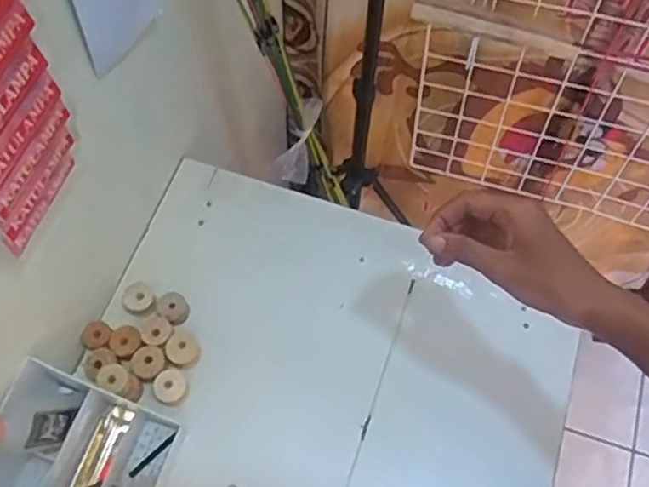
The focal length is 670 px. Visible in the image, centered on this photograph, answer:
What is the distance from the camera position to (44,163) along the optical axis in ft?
1.661

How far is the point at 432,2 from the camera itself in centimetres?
74.6

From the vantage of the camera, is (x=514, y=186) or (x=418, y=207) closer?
(x=514, y=186)

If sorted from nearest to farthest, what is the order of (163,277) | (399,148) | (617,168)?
(163,277) < (617,168) < (399,148)

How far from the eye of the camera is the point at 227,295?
0.717m

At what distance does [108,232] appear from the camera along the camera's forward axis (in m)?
0.700

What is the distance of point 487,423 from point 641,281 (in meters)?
0.794

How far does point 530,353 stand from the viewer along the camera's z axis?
0.721 meters

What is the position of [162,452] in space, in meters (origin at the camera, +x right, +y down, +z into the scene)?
(-0.161, 0.207, 0.661)

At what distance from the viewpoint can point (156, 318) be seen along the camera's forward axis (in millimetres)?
704

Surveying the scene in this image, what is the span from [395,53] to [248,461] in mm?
655

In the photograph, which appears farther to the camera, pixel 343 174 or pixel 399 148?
pixel 399 148

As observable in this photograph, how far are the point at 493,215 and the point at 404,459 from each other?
29.9 centimetres

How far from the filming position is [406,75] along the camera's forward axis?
42.01 inches

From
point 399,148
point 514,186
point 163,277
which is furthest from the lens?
point 399,148

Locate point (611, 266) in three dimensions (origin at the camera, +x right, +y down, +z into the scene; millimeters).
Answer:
(562, 46, 1324)

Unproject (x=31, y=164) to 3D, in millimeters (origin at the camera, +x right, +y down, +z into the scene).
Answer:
(-215, -58, 486)

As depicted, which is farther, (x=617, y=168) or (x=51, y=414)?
(x=617, y=168)

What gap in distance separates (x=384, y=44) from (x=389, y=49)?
0.011m

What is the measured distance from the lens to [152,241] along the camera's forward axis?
76.7cm

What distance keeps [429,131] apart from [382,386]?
1.603 feet

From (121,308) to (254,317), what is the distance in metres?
0.146

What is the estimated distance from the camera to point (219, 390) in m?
0.682
